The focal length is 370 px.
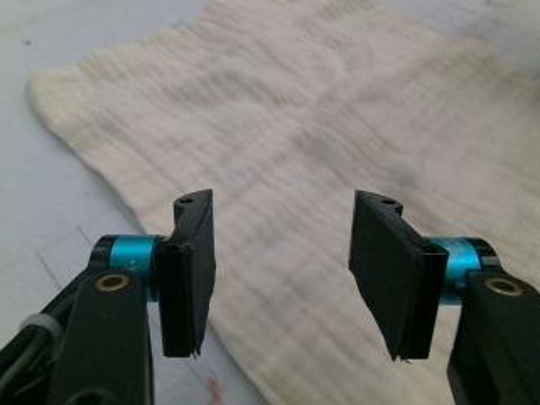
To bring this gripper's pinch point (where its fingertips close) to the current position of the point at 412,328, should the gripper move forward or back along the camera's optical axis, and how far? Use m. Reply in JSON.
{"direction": "back", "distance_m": 0.037}

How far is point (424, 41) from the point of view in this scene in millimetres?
307

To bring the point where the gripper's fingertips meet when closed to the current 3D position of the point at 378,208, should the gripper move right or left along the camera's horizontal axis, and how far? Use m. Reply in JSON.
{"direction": "right", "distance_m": 0.025}

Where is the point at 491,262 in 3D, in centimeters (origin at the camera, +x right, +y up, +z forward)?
(4.6, -1.3, 7.9)

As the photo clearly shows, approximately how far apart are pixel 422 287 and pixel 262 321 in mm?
88

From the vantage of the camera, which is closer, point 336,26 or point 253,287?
point 253,287

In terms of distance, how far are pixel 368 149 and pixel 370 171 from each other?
0.058 ft

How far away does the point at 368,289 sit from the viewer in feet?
0.32

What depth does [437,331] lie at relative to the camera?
15.1 cm

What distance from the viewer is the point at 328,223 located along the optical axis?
18.3cm

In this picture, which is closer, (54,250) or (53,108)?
(54,250)

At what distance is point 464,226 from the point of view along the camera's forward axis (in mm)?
191

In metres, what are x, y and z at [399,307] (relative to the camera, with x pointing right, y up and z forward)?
(0.028, -0.023, 0.080)

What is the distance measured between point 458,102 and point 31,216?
269 millimetres

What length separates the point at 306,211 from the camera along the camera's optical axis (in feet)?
0.61

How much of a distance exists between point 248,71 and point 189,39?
0.196 ft

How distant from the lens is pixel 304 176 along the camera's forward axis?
0.20 m

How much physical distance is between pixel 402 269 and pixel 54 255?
0.15 m

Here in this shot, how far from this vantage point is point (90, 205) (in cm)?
17.5

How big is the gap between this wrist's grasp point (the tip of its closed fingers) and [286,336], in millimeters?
57

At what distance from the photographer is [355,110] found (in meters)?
0.24

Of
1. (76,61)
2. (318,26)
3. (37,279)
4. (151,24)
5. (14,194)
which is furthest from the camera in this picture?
(318,26)

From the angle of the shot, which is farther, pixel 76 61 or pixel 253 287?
pixel 76 61

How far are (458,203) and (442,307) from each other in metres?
0.07

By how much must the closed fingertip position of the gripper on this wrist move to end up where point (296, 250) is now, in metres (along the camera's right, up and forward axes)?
(0.009, -0.015, 0.058)

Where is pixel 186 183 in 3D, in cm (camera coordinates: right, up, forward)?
(-4.4, 1.0, 18.9)

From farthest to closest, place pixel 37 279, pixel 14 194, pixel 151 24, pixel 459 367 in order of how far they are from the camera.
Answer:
pixel 151 24
pixel 14 194
pixel 37 279
pixel 459 367
